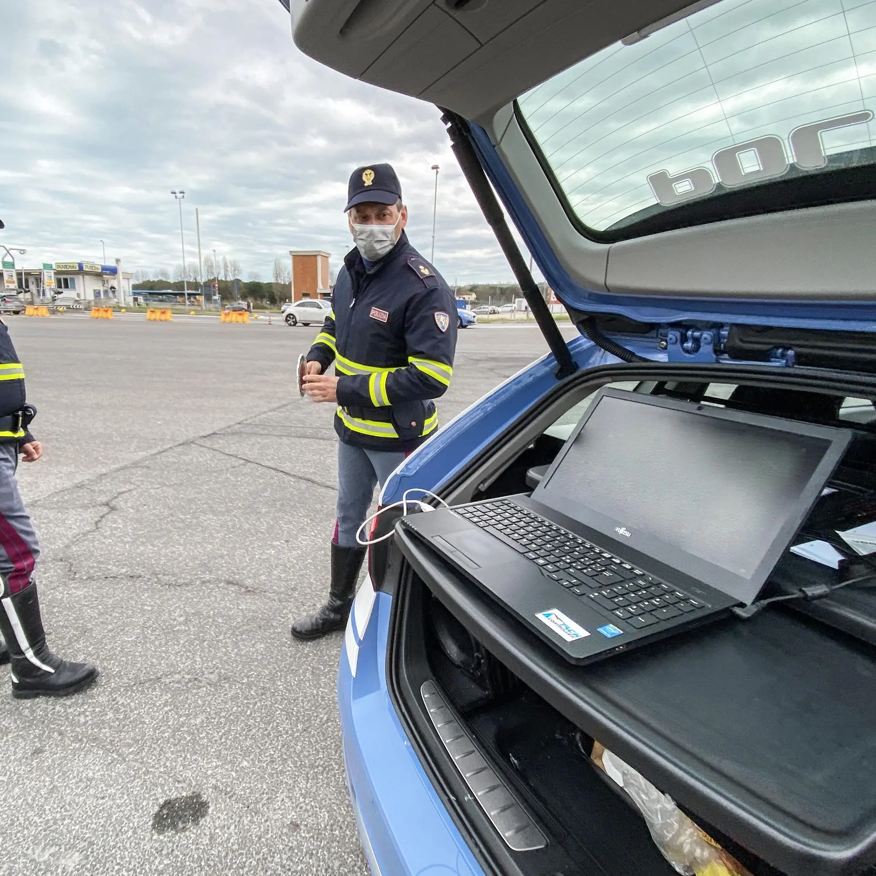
Operator: Estimate depth: the white charging cable.
Robot: ~99.3 centimetres
Operator: Determine whether the laptop keyboard is located at a distance greater than 200 centimetres from the camera.
Robot: nope
Operator: In this picture, how far from the camera is the laptop computer?
Robot: ~86.4 centimetres
Operator: For this image, determine the depth of the spot at pixel (x=726, y=262).
Robot: ~89.8 centimetres
